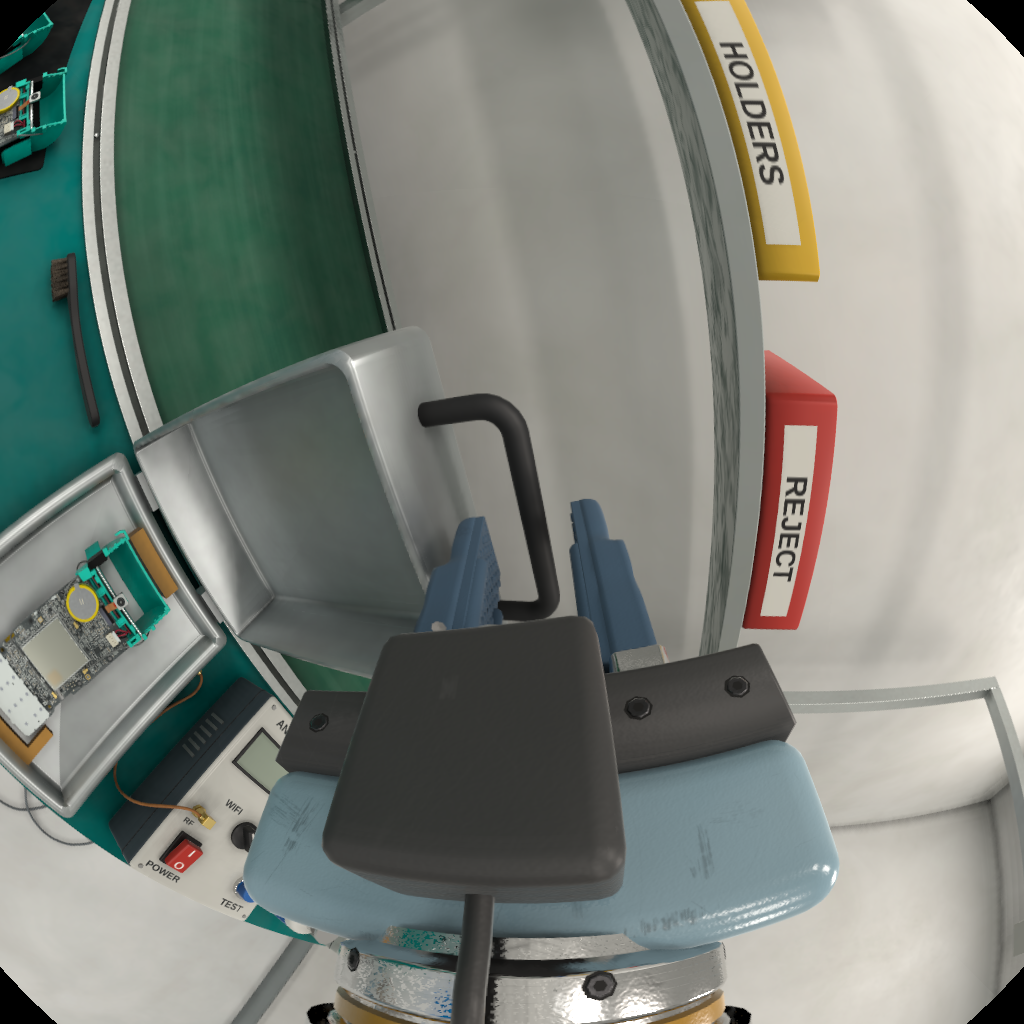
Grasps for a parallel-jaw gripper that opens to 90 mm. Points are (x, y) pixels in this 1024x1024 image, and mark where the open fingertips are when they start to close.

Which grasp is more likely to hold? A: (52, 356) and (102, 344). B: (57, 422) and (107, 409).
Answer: A

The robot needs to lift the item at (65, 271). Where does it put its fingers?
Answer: [[59, 347], [93, 336]]

